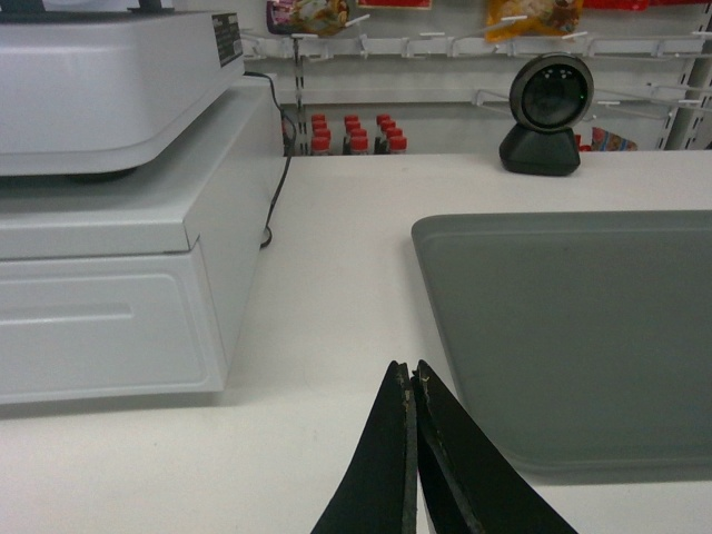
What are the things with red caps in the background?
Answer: Bottles
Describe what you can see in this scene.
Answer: A dark gripper points over a white counter with a flat grey-green tray on the right and a white boxy machine on the left. A small black device with a round face stands near the back of the counter. Behind it are store-style racks with packaged goods and a group of bottles with red caps.
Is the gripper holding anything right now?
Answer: No, it's holding nothing.
From where this photo was taken, how far away is the spot at <536, 422>?
Answer: Maybe 9.0 in.
Determine the distance from the spot at <265, 247> to the spot at <110, 200>.
Answer: ~8.2 in
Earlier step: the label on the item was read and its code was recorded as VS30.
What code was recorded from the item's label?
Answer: VS30
